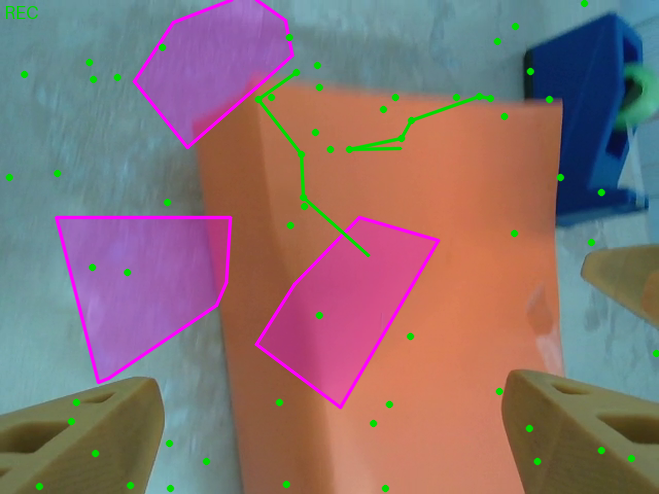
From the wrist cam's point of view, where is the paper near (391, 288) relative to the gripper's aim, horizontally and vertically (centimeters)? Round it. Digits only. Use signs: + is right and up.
+2, +0
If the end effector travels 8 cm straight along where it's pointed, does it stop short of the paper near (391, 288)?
no
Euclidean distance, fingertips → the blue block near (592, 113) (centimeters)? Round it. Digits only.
31
